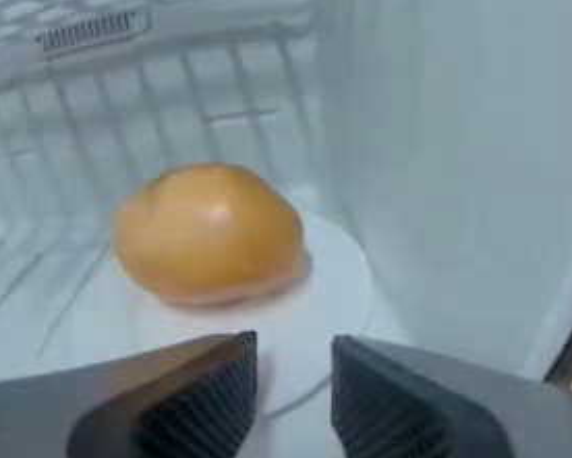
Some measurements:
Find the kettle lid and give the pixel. I can't tell, because I don't see any kettle lid.
